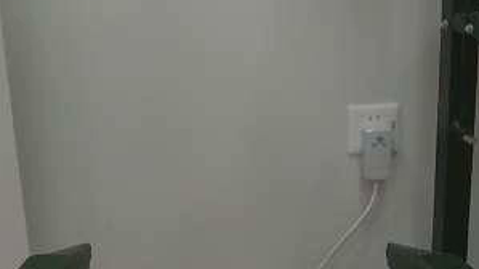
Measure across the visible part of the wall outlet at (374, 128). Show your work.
Actual size ≈ 7.5 cm
Endpoints: (350, 128), (396, 128)
Size in pixels = 396 − 350 = 46 px
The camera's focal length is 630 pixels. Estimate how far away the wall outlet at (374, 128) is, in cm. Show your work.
Depth = focal length × actual size ÷ size in pixels = 630 × 7.5 ÷ 46 = 102.7 cm
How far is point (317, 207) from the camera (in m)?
1.086
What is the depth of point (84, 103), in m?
1.031
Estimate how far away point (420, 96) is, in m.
1.042
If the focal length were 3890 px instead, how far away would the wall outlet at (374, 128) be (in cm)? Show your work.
Depth = focal length × actual size ÷ size in pixels = 3890 × 7.5 ÷ 46 = 634.2 cm
